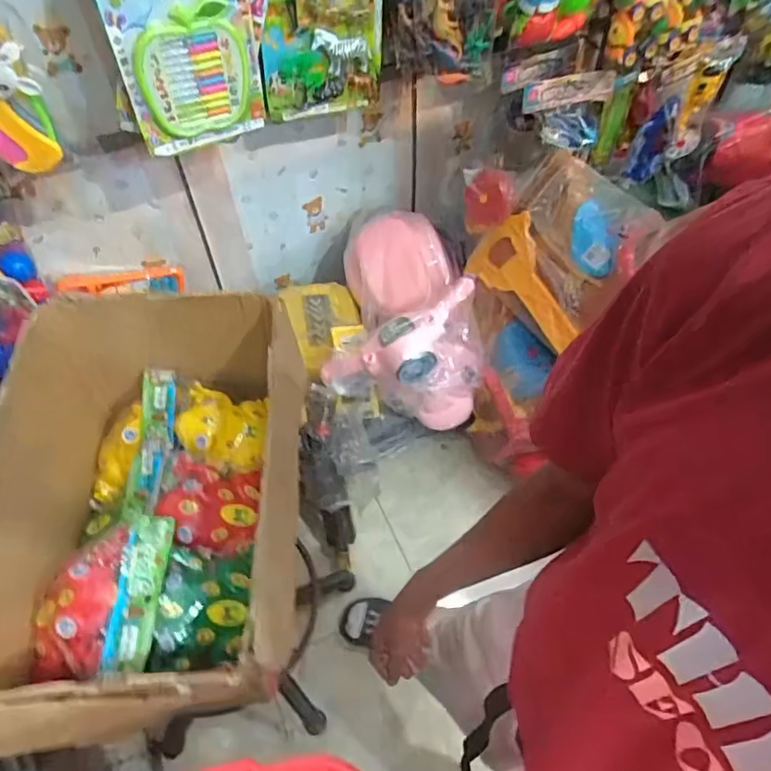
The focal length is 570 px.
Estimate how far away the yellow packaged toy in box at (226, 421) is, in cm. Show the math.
Endpoints: (175, 425), (266, 425)
Actual span ≈ 13.7 cm
Span in the image = 266 - 175 = 91 px
Depth = focal length × actual span / span in the image = 570 × 13.7 / 91 = 85.8 cm
